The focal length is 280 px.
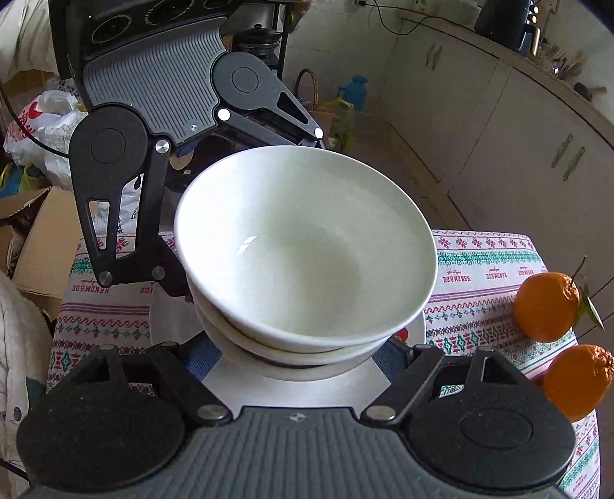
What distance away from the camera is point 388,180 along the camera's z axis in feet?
0.435

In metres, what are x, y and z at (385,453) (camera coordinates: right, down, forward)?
(0.016, 0.035, 0.042)

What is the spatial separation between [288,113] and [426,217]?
3.849ft

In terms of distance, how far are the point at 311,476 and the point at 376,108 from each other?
5.899 ft

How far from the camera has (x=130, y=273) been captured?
12.3cm

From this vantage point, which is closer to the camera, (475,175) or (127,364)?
(127,364)

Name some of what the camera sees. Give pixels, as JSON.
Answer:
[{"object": "oranges", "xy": [547, 307]}]

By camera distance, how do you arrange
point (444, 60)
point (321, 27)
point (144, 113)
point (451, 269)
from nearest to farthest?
point (144, 113), point (451, 269), point (444, 60), point (321, 27)

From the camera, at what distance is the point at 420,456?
40 mm

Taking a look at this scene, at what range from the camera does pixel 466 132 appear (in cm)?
94.6

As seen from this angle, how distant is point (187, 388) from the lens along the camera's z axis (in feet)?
0.216

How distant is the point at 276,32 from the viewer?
1006 mm

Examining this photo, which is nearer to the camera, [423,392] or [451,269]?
[423,392]

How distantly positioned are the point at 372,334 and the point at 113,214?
0.119 meters

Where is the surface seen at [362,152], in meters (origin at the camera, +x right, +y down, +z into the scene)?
(0.344, -0.593, 1.419)

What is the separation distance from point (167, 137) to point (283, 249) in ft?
0.273

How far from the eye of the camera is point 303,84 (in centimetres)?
132.5

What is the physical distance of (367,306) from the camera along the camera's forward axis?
0.123 m
